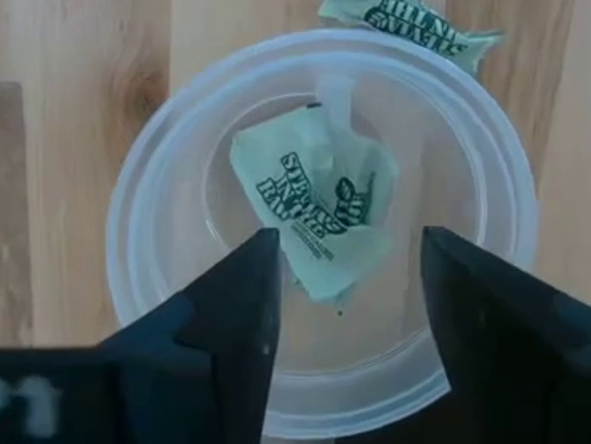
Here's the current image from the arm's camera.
Prompt: I'm trying to aim at the pale green Truvia sachet located at (x=372, y=0) — tell me the sideways and up/down shift. (in millimetres) Answer in a sentence.
Response: Move the gripper 9 mm to the right and 47 mm up.

Prompt: How much reach is still needed along the approach axis to get level with the pale green Truvia sachet located at (x=372, y=0), in millimetres? Tell me briefly.
Response: Looks like 75 mm.

